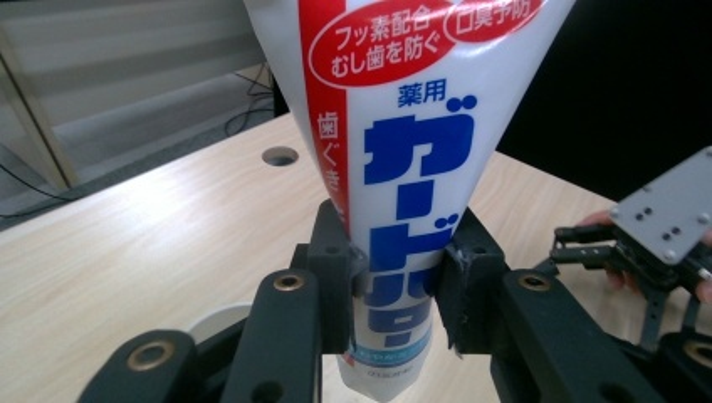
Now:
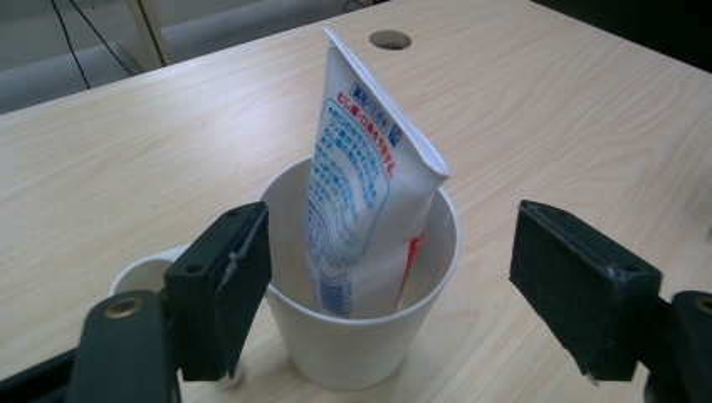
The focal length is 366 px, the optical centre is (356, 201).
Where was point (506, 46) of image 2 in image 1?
hidden
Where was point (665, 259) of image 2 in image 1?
hidden
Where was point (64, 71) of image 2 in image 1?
out of view
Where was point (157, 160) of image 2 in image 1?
[67, 304]
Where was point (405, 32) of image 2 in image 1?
[293, 148]
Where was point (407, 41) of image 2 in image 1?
[295, 155]
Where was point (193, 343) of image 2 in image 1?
on the gripper
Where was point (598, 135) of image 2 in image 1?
hidden
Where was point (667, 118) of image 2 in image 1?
[493, 203]
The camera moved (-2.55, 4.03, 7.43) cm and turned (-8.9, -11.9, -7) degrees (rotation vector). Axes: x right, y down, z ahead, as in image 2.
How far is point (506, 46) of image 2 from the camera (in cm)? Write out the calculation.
Same point in image 1: hidden, so can't triangulate
Estimated depth ≈ 42.2 cm
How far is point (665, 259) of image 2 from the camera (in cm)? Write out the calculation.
Same point in image 1: hidden, so can't triangulate
Estimated depth ≈ 24.1 cm
